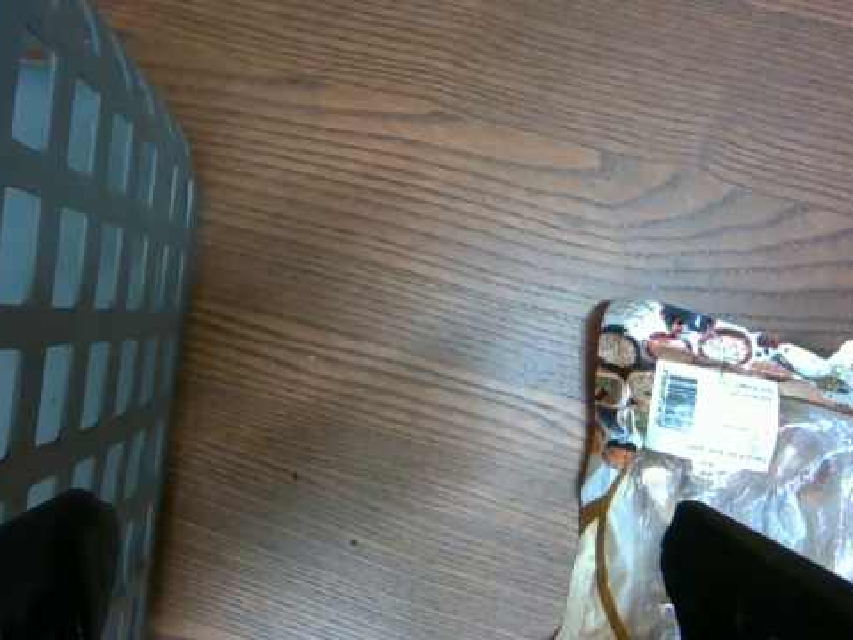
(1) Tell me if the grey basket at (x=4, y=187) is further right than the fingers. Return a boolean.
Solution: False
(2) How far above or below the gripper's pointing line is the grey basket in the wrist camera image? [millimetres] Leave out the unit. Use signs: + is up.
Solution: 44
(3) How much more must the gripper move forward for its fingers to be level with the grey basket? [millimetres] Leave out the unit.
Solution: 54
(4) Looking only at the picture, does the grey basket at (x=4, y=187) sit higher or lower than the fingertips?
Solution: Higher
